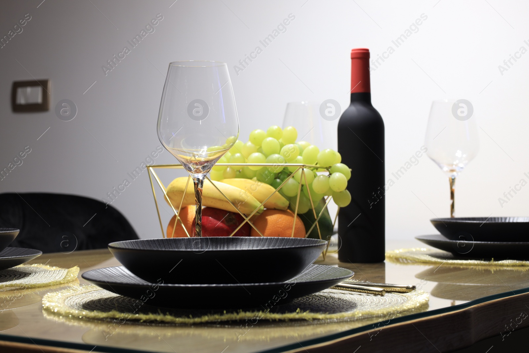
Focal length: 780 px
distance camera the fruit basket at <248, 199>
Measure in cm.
About 114.9 cm.
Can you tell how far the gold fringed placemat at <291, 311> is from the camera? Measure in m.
It's 0.731 m away.
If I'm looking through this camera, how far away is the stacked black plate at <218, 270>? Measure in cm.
Estimated at 72.4 cm.
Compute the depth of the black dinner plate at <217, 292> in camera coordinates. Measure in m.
That's 0.694 m.
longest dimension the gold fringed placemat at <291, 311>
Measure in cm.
around 36.6 cm
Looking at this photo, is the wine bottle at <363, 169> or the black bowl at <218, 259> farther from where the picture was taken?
The wine bottle lies farther out.
